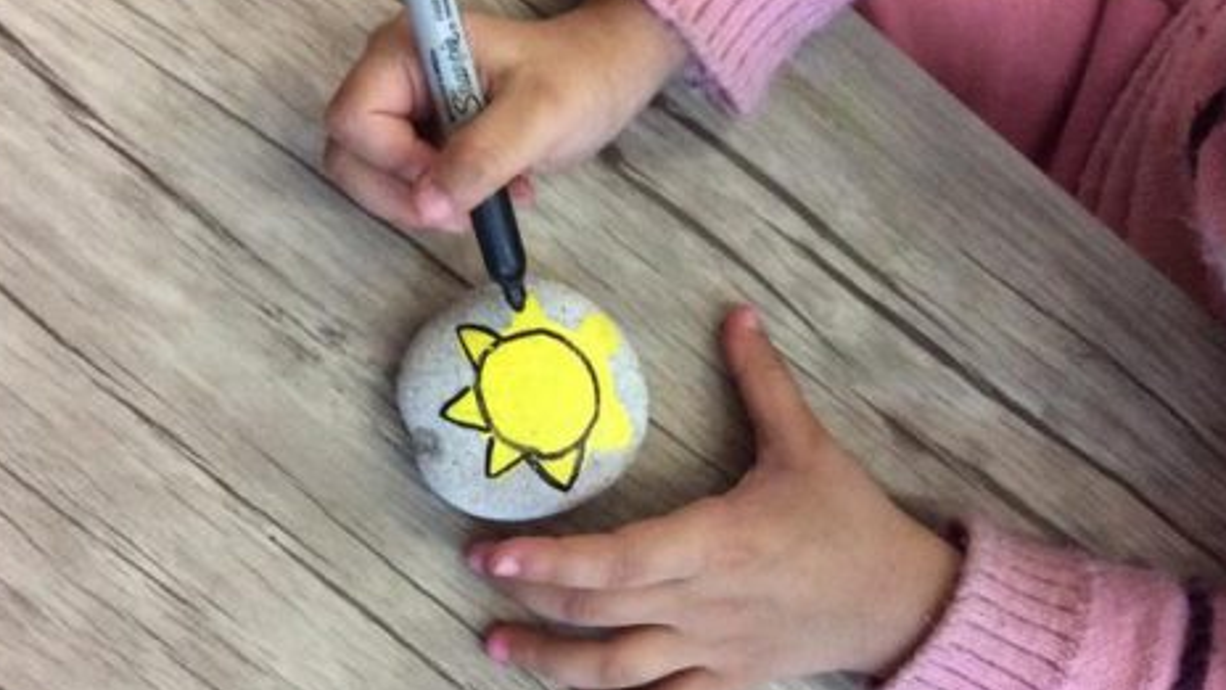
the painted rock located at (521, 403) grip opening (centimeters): 6.4
